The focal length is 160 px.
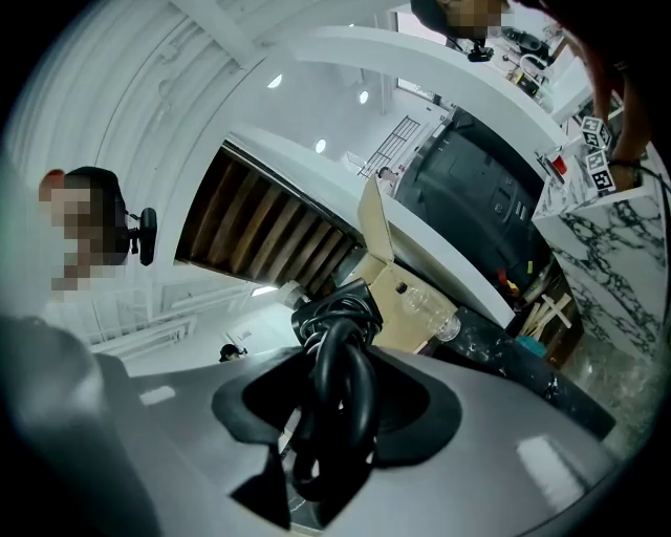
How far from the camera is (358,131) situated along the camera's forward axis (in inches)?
182.19

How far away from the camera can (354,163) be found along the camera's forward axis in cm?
514.5

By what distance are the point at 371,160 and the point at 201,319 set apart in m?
6.707

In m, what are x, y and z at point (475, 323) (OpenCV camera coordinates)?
(0.374, 0.149, 0.327)

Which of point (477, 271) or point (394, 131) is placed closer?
point (477, 271)

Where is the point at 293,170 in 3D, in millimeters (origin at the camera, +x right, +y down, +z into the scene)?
(-329, -770, 1117)

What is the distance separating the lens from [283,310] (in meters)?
3.934

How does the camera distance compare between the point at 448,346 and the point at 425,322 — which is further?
the point at 425,322

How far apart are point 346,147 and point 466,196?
19.312 feet

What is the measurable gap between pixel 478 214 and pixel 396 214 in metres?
0.430

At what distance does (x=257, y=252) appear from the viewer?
1.933 metres

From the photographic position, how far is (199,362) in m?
1.673

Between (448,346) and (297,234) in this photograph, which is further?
(297,234)

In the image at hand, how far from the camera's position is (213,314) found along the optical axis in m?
2.491

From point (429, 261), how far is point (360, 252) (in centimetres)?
85.6

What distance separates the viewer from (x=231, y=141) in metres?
1.181

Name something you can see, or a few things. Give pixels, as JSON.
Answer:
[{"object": "black bag", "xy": [483, 205]}]

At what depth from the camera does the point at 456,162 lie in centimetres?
59.6
